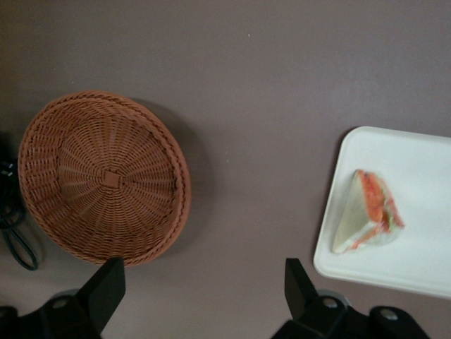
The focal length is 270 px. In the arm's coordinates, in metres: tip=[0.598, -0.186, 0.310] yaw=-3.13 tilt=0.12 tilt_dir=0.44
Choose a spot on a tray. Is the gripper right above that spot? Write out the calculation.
Tray: at (423, 163)
Going straight down, the gripper lands at: (239, 165)
Offset right in the image ≈ 0.291 m
Offset up in the image ≈ 0.007 m
Image right, in the arm's axes = (cos(yaw), sin(yaw)) = (cos(-3.13), sin(-3.13)) = (-1.000, -0.012)
Image up, in the arm's axes = (-sin(yaw), cos(yaw)) = (0.012, -1.000)
Move = offset right × image right + offset up × image up = 0.291 × (-1.000, -0.012) + 0.007 × (0.012, -1.000) = (-0.291, -0.010) m
New position = tip + move = (0.598, -0.186) + (-0.291, -0.010) = (0.307, -0.196) m
Length of the move = √((-0.291)² + (-0.010)²) = 0.291 m
Lined up (within 0.02 m)? 0.291 ≥ 0.02, so no
